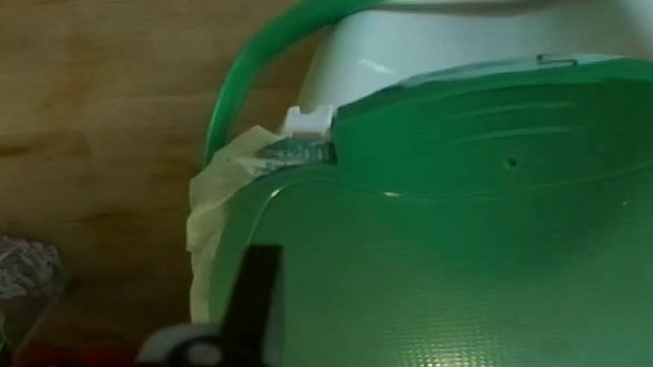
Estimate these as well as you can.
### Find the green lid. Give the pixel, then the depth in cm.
(545, 260), 29.0 centimeters

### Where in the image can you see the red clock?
I can't see the red clock here.

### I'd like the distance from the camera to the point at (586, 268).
29.1 centimeters

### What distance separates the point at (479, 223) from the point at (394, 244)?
3.1 centimeters

